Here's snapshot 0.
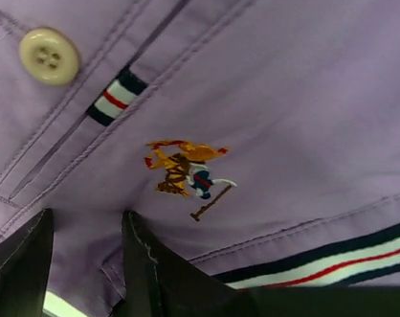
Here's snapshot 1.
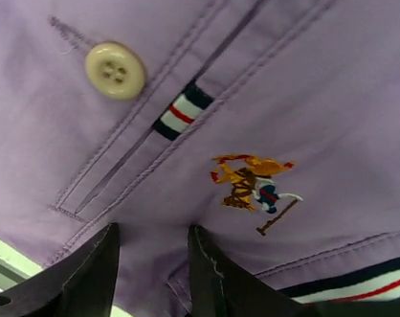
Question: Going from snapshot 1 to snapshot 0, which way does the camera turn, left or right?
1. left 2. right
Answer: 2. right

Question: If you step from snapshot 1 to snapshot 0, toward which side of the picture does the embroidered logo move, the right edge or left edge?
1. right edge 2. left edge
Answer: 2. left edge

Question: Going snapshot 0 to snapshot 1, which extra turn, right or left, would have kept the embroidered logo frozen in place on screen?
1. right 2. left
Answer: 1. right

